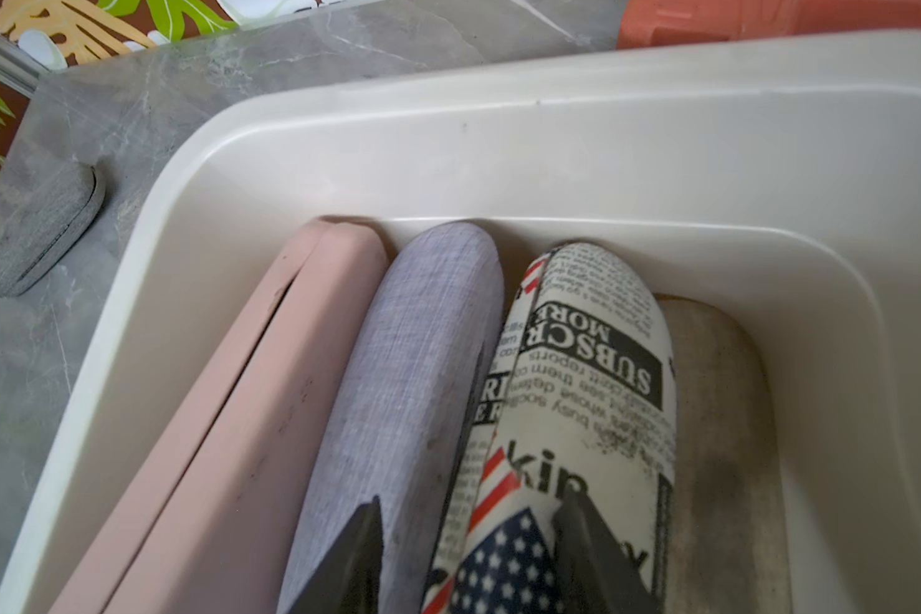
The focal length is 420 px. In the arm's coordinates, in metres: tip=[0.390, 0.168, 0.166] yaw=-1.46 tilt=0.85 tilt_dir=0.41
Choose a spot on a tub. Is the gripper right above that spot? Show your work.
Tub: pixel (659, 152)
Going straight down, the gripper lands at: (459, 527)
Gap right in the image ≈ 0.052 m
Gap up in the image ≈ 0.082 m
Image right, in the arm's axes = (cos(yaw), sin(yaw)) = (cos(-1.46), sin(-1.46)) = (0.111, -0.994)
Image up, in the arm's axes = (-sin(yaw), cos(yaw)) = (0.994, 0.111)
Move = gap right × image right + gap up × image up = 0.052 × (0.111, -0.994) + 0.082 × (0.994, 0.111) = (0.087, -0.043) m
New position = tip + move = (0.390, 0.168) + (0.087, -0.043) = (0.477, 0.125) m
Distance to move = √(0.087² + (-0.043)²) = 0.097 m
Lined up (within 0.02 m)? 0.097 ≥ 0.02, so no
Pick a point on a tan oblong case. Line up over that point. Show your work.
Tan oblong case: pixel (715, 432)
Going straight down, the gripper lands at: (459, 527)
Gap right in the image ≈ 0.070 m
Gap up in the image ≈ 0.021 m
Image right, in the arm's axes = (cos(yaw), sin(yaw)) = (cos(-1.46), sin(-1.46)) = (0.111, -0.994)
Image up, in the arm's axes = (-sin(yaw), cos(yaw)) = (0.994, 0.111)
Move = gap right × image right + gap up × image up = 0.070 × (0.111, -0.994) + 0.021 × (0.994, 0.111) = (0.029, -0.067) m
New position = tip + move = (0.390, 0.168) + (0.029, -0.067) = (0.419, 0.101) m
Distance to move = √(0.029² + (-0.067)²) = 0.073 m
Lined up already (within 0.02 m)? 0.073 ≥ 0.02, so no
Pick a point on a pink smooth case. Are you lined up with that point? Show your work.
Pink smooth case: pixel (223, 432)
Going straight down, the gripper lands at: (459, 527)
Gap right in the image ≈ -0.071 m
Gap up in the image ≈ 0.018 m
Image right, in the arm's axes = (cos(yaw), sin(yaw)) = (cos(-1.46), sin(-1.46)) = (0.111, -0.994)
Image up, in the arm's axes = (-sin(yaw), cos(yaw)) = (0.994, 0.111)
Move = gap right × image right + gap up × image up = -0.071 × (0.111, -0.994) + 0.018 × (0.994, 0.111) = (0.010, 0.073) m
New position = tip + move = (0.390, 0.168) + (0.010, 0.073) = (0.400, 0.241) m
Distance to move = √(0.010² + 0.073²) = 0.074 m
Lined up (within 0.02 m)? 0.074 ≥ 0.02, so no
